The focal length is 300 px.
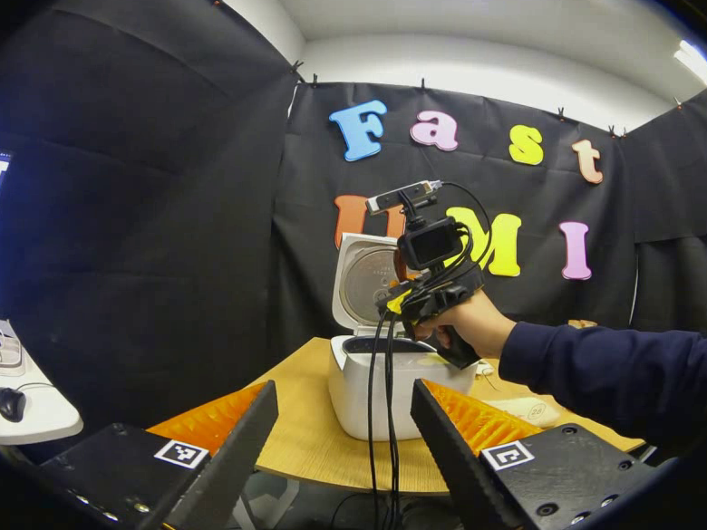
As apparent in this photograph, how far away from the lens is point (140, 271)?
2.075 ft

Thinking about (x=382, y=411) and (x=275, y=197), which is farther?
(x=275, y=197)

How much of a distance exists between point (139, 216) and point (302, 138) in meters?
0.811

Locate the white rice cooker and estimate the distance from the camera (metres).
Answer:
(376,386), 0.362 metres

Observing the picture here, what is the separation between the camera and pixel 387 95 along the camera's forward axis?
3.795 ft

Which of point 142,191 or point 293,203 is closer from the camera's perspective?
point 142,191

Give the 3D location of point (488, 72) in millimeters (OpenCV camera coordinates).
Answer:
(897, -1460, 1357)

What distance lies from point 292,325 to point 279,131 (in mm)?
931

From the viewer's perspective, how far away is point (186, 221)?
761mm

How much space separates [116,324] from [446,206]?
126.0cm

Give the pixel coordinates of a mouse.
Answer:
(12,404)

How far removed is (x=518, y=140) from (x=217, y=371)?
170.9 cm

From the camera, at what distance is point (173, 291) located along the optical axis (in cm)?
74.6

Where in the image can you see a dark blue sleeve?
(611, 371)

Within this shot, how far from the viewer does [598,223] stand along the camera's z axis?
3.280 feet

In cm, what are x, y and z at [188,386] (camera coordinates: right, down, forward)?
(-56.2, 47.4, 79.1)

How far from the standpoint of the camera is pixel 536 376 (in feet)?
0.813

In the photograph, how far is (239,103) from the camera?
0.830 meters

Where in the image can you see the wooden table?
(308,445)

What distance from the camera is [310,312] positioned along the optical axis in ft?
3.750

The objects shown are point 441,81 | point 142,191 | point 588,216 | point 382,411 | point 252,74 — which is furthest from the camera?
point 441,81
